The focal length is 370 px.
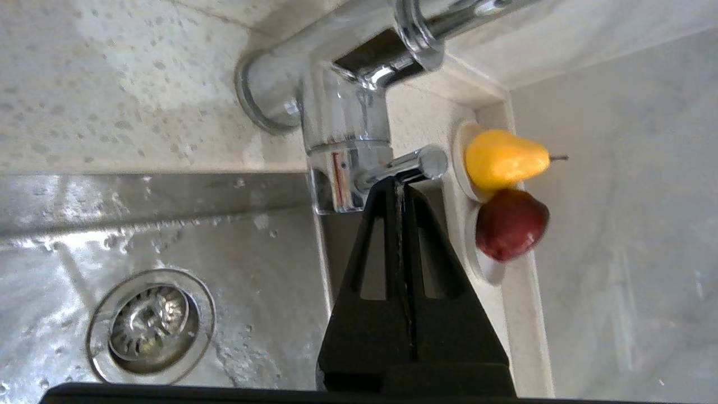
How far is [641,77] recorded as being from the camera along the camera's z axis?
17.01 inches

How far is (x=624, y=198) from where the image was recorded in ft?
1.466

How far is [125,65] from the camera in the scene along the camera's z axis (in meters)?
0.186

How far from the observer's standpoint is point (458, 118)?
487mm

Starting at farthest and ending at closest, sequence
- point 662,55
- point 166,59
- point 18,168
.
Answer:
point 662,55 > point 166,59 > point 18,168

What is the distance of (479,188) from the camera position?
486 mm

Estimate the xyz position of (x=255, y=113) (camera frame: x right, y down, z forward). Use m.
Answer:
(-0.071, -0.063, 0.247)

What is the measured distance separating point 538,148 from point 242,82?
373 millimetres

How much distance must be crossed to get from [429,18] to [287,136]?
129 mm

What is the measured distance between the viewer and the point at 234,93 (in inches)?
9.39

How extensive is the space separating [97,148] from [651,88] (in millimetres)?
547

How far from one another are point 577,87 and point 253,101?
0.427m

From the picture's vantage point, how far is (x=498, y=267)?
49.7cm

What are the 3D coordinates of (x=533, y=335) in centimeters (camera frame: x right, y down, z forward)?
(23.8, 17.6, 49.7)

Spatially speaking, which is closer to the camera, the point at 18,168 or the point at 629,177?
the point at 18,168

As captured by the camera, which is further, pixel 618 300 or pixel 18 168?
pixel 618 300

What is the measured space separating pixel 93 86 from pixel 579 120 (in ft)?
1.677

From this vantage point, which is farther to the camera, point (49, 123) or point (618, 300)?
point (618, 300)

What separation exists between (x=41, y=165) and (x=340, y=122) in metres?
0.145

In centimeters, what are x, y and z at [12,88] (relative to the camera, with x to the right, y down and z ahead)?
(-14.5, -4.9, 15.1)

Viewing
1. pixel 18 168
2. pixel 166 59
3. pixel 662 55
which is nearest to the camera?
pixel 18 168

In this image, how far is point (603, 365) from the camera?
467 mm

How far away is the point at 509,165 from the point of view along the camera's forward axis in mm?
460
